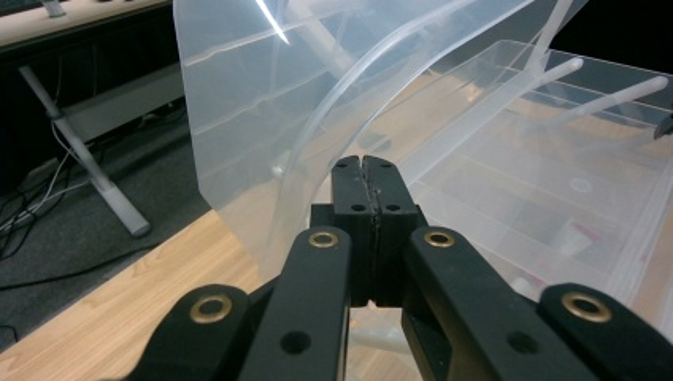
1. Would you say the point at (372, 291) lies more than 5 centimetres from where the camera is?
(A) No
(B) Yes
B
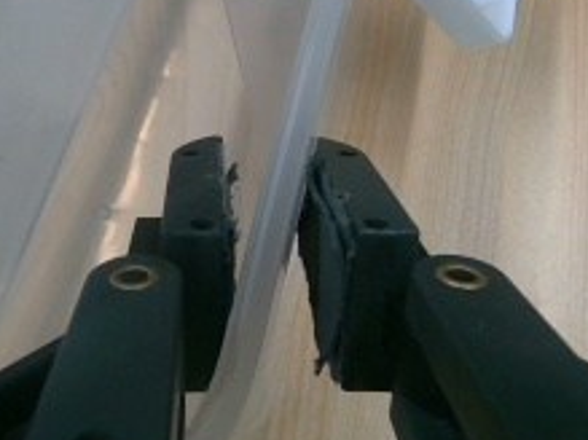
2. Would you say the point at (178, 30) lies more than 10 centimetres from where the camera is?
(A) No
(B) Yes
B
